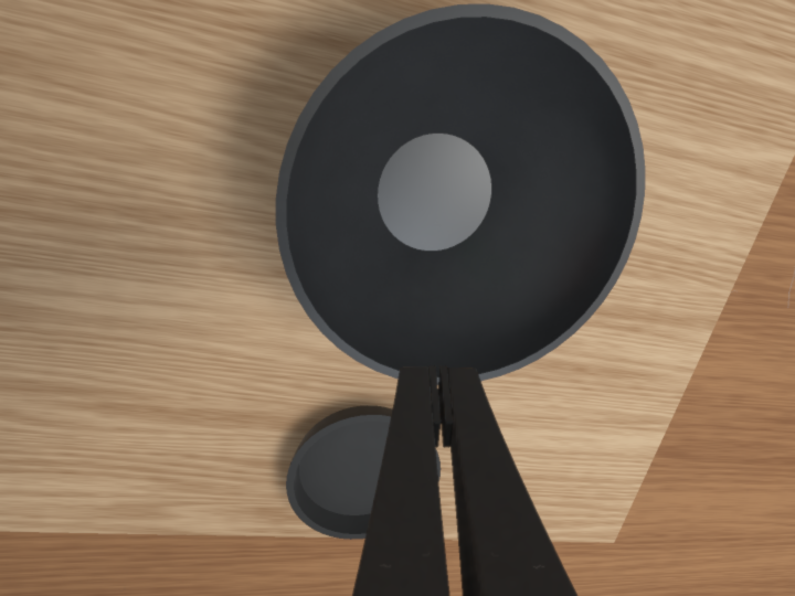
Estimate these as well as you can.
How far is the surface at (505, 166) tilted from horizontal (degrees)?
44
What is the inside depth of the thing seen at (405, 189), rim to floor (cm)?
5.0
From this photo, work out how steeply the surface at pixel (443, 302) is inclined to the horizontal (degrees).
49
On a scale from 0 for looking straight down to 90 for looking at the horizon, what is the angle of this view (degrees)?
24
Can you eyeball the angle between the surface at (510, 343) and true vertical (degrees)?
27
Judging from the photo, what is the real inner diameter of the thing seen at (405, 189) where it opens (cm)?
12.5
